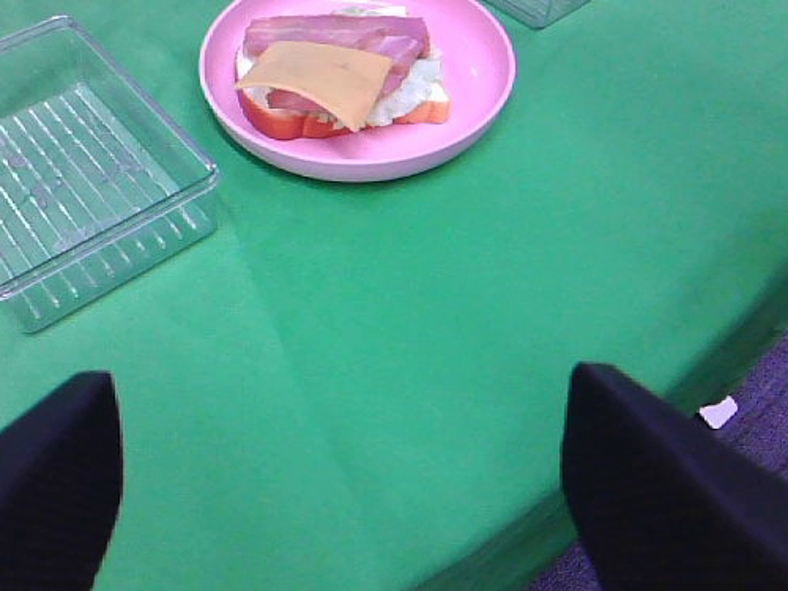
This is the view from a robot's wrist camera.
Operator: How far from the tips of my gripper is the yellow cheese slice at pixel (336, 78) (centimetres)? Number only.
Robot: 37.9
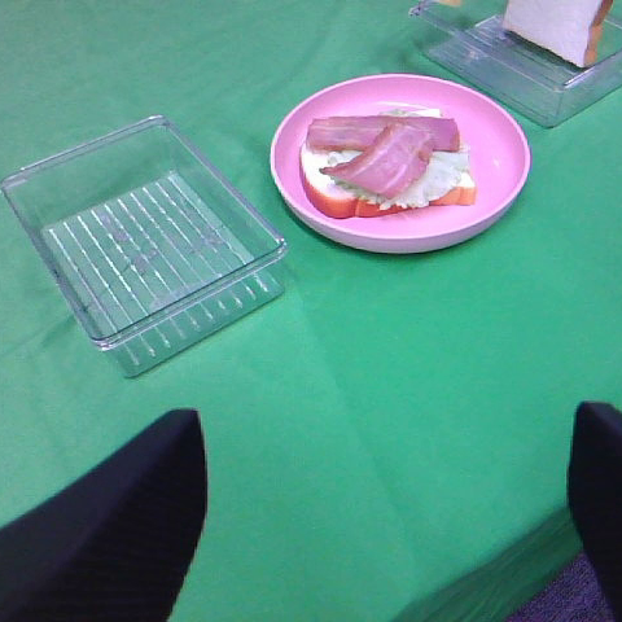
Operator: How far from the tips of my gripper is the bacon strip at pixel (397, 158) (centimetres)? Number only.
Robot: 39.9
